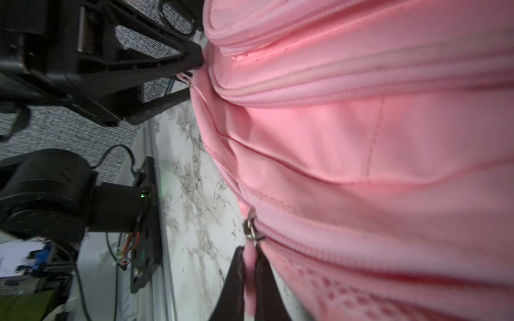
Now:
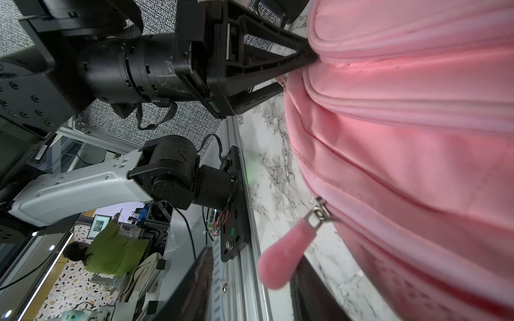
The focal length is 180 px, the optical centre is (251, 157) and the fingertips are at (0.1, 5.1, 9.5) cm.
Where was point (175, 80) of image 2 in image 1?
[5, 79]
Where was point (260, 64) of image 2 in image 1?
[132, 62]
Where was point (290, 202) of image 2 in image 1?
[198, 209]
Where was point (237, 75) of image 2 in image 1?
[98, 73]
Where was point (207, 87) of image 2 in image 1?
[56, 86]
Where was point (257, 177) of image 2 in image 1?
[171, 188]
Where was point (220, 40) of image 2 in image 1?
[67, 25]
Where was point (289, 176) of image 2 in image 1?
[197, 183]
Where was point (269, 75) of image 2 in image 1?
[149, 74]
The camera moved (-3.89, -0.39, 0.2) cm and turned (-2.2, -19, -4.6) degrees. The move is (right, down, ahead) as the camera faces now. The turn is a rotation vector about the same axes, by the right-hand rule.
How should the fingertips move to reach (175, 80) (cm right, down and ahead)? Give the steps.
Same point in image 1: (5, 79)
Lens distortion: small
Without the rotation = (5, 79) rotated by (2.2, 19, 4.6) degrees = (128, 82)
Shift in x = 128 - 175 = -47 px
Pixels from centre = 128 - 251 = -123 px
Depth = (focal length · move right - pixels from centre · move ahead) / shift = (180 · (-3.89) - (-123) · 0.2) / (-47) = (-700.2 - (-24.6)) / (-47) = -675.6 / (-47) = 14.4 cm
Right of the camera ≈ -6.0 cm
Down from the camera ≈ -5.8 cm
From the fingertips = (right, down, depth) - fingertips = (-6.0, -5.8, 14.4) - (0.1, 5.1, 9.5) = (-6.1, -10.9, 4.9) cm
Between the fingers? no
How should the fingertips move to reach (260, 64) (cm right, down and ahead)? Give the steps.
Same point in image 1: (132, 62)
Lens distortion: small
Without the rotation = (132, 62) rotated by (2.2, 19, 4.6) degrees = (210, 61)
Shift in x = 210 - 260 = -50 px
Pixels from centre = 210 - 251 = -41 px
Depth = (focal length · move right - pixels from centre · move ahead) / shift = (180 · (-3.89) - (-41) · 0.2) / (-50) = (-700.2 - (-8.2)) / (-50) = -692 / (-50) = 13.8 cm
Right of the camera ≈ 0.7 cm
Down from the camera ≈ -6.7 cm
From the fingertips = (right, down, depth) - fingertips = (0.7, -6.7, 13.8) - (0.1, 5.1, 9.5) = (0.6, -11.8, 4.3) cm
Between the fingers? no
